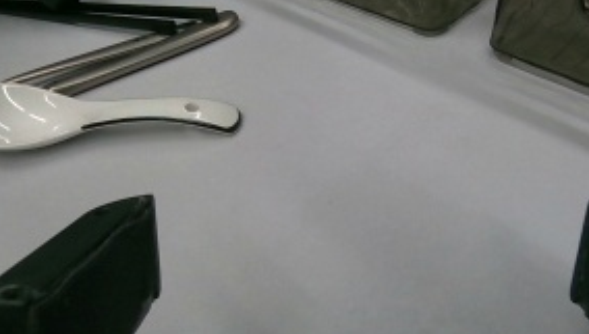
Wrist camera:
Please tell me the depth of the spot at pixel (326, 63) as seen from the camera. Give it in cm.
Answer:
about 22.5cm
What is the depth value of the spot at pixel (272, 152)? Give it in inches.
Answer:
about 7.4in
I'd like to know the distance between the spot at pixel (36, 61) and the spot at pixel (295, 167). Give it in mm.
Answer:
about 188mm
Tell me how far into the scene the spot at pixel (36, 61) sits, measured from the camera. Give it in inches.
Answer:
about 10.7in
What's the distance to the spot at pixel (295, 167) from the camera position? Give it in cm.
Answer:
about 18.1cm
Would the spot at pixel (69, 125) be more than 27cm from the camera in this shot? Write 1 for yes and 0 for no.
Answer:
0
